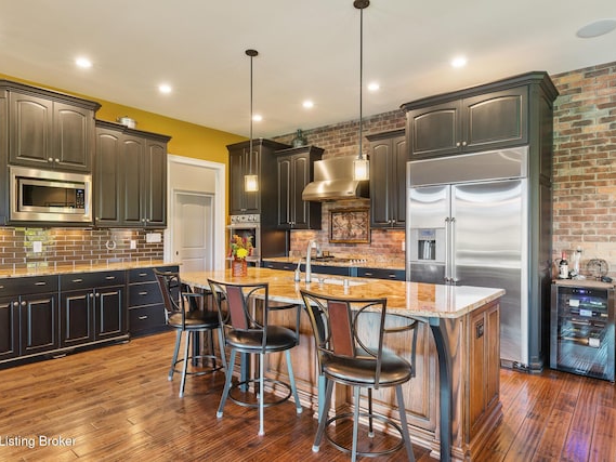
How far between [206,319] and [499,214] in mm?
2915

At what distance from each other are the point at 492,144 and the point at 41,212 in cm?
470

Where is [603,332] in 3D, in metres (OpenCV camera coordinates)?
(2.64, 0.91, 3.46)

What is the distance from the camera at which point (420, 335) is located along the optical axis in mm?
2342

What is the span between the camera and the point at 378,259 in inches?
215

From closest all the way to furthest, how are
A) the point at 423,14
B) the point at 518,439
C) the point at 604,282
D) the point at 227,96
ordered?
the point at 518,439, the point at 423,14, the point at 604,282, the point at 227,96

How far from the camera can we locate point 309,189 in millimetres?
5611

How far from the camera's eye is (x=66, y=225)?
4.25m

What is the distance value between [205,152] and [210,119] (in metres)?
0.58

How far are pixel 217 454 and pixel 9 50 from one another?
4026mm

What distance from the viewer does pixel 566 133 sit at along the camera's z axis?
403 cm

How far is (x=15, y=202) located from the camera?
380 centimetres

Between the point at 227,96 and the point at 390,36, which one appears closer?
the point at 390,36

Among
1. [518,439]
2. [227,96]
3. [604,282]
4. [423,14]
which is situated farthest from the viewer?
[227,96]

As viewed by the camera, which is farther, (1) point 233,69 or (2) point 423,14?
(1) point 233,69

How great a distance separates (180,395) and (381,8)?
11.1 ft

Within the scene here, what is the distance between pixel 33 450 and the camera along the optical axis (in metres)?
2.24

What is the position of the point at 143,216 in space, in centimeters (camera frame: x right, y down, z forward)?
(-219, -19, 502)

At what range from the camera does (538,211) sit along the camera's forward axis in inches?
142

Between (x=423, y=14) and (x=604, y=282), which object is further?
(x=604, y=282)

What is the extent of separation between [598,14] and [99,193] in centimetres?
517

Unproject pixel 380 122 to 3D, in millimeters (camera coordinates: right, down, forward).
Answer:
(1058, -1584, 5583)

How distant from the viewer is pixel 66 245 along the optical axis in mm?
4566
